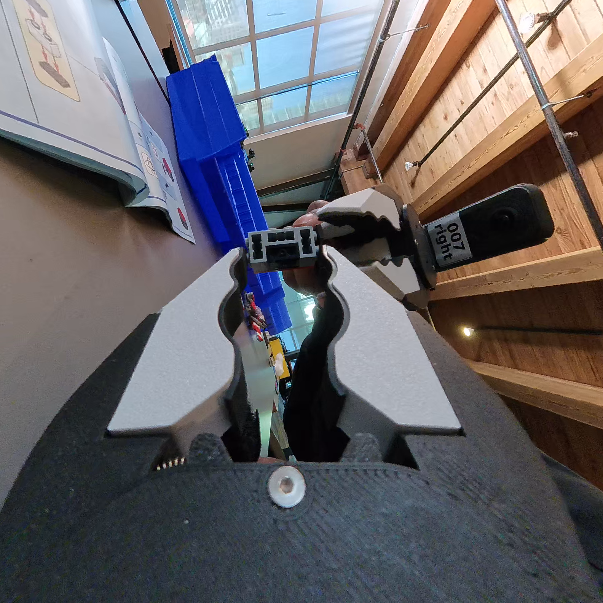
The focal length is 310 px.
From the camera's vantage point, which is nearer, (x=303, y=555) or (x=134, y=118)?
(x=303, y=555)

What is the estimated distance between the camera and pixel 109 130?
139 mm

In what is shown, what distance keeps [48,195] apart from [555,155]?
137.86 inches

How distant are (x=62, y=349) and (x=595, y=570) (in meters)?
0.41

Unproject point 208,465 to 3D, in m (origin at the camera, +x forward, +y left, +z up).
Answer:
(0.055, 0.017, -0.028)

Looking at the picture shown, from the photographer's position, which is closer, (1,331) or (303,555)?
(303,555)

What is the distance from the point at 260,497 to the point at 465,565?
30mm

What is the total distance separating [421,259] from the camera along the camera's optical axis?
0.24m

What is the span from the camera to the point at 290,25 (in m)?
2.87

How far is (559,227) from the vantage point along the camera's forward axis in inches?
109.17

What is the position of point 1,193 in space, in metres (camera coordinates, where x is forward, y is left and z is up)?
(0.093, 0.099, 0.036)

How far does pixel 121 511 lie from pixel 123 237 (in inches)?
6.58

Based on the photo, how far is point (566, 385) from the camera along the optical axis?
316.5cm

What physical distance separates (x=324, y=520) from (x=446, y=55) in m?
4.14

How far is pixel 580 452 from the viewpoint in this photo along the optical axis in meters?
3.45

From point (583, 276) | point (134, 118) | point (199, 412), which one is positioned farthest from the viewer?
point (583, 276)

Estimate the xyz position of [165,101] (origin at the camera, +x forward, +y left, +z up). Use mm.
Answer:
(461, 221, 324)

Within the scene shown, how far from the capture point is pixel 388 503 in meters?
0.05

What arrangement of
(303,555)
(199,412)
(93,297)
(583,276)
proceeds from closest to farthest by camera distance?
(303,555) → (199,412) → (93,297) → (583,276)

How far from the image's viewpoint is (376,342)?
8.5cm

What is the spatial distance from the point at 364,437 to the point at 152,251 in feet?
0.69

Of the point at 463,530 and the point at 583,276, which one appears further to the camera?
the point at 583,276

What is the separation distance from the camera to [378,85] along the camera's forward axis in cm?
403.6
